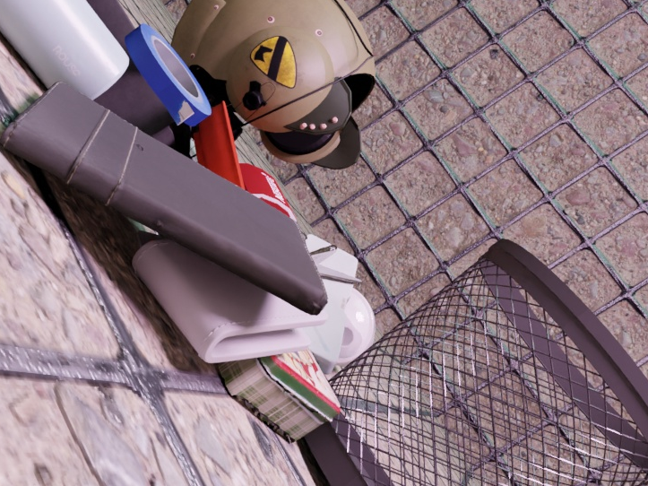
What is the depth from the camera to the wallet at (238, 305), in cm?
55.5
